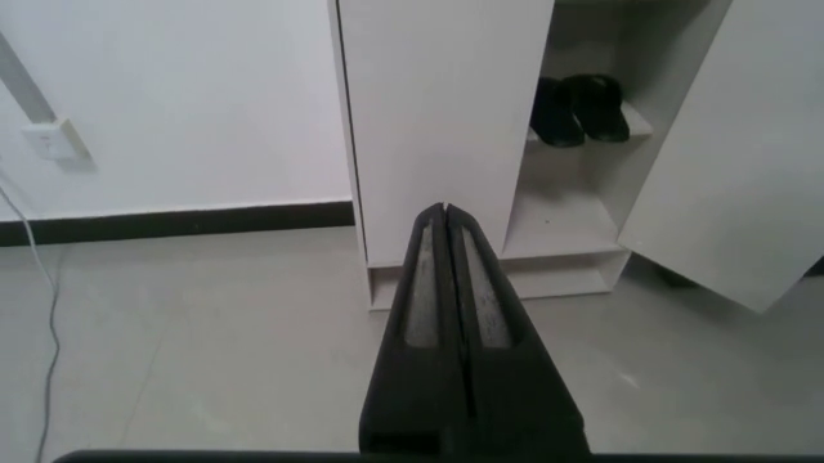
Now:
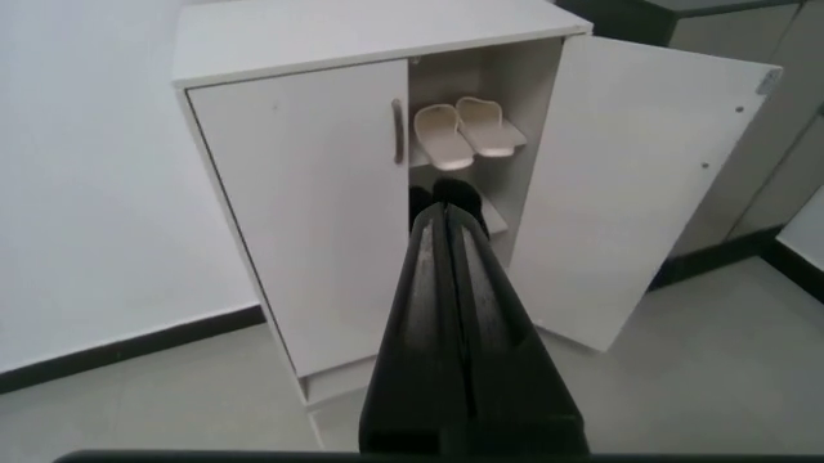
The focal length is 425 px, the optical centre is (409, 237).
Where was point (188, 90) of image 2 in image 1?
out of view
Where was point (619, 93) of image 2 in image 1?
out of view
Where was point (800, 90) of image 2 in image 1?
out of view
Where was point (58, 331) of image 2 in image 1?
[142, 185]
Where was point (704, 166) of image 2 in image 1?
out of view
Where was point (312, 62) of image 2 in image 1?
out of view
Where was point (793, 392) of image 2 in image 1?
out of view
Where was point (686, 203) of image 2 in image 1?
out of view
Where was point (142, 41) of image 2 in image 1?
out of view
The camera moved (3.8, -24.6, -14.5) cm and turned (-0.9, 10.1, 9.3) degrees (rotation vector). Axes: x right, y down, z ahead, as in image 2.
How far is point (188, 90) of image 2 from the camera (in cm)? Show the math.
Match in image 1: out of view, so can't triangulate
Depth by eye ~ 45.5 cm
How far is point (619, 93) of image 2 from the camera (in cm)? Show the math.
Match in image 1: out of view, so can't triangulate
Depth by eye ~ 62.4 cm
